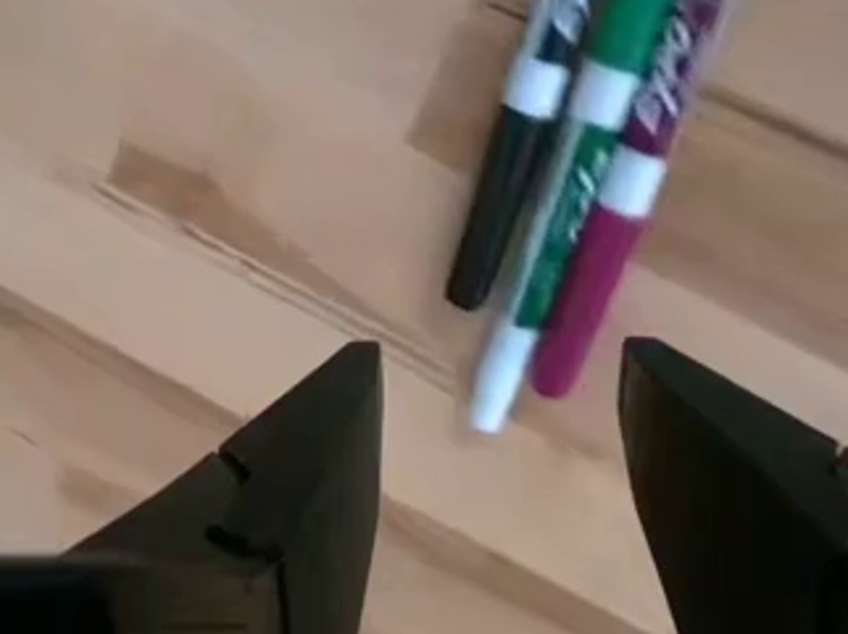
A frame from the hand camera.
Operator: Quick check: is the maroon-capped marker at (628, 240) more than 1.6 inches away from the fingertips on the gripper, as the crow flies? Return a boolean.
Robot: true
Operator: Hey, is the black-capped at (522, 172) more than 6 inches away from the gripper's fingertips if you measure in a straight line? Return a boolean.
Robot: false
